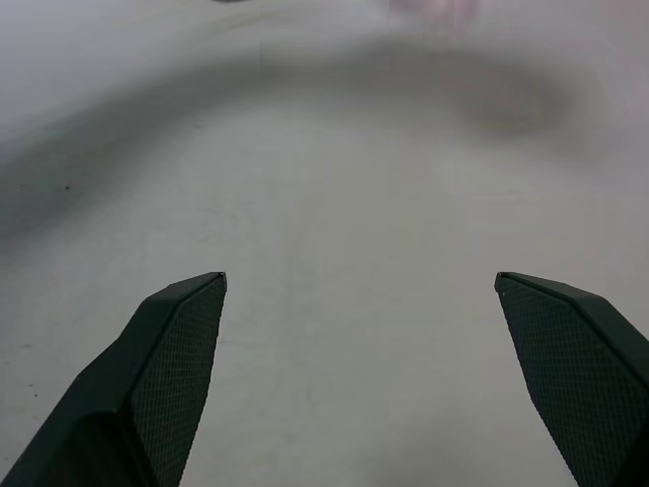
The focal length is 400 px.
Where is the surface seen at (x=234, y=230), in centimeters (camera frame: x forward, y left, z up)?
(19.9, 4.4, 0.7)

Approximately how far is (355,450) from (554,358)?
0.079 metres

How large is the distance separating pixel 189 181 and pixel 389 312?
12.7 centimetres

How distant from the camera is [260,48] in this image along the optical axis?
0.939 ft

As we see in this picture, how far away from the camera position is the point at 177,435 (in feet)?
0.226

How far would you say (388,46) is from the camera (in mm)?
289

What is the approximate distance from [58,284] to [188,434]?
0.146 m

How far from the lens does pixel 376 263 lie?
188 mm

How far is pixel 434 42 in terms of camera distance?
29.2 cm

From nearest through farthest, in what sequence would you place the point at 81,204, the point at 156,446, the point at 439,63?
the point at 156,446, the point at 81,204, the point at 439,63

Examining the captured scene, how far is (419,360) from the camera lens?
155 millimetres

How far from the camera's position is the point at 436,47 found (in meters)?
0.289

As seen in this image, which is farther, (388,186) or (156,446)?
(388,186)

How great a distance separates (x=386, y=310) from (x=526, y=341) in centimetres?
8.7

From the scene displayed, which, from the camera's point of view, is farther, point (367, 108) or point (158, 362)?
point (367, 108)

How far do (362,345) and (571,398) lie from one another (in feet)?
0.318

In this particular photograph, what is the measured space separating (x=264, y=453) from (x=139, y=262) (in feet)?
0.349

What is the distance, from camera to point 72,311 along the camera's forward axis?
17.5cm

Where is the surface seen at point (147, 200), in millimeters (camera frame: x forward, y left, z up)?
(208, 92, 23)

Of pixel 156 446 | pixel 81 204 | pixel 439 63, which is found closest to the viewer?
pixel 156 446

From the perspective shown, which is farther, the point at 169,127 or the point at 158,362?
the point at 169,127

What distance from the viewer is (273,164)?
22.2cm

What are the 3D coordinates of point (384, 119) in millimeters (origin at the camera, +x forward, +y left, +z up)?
(243, -38, 76)
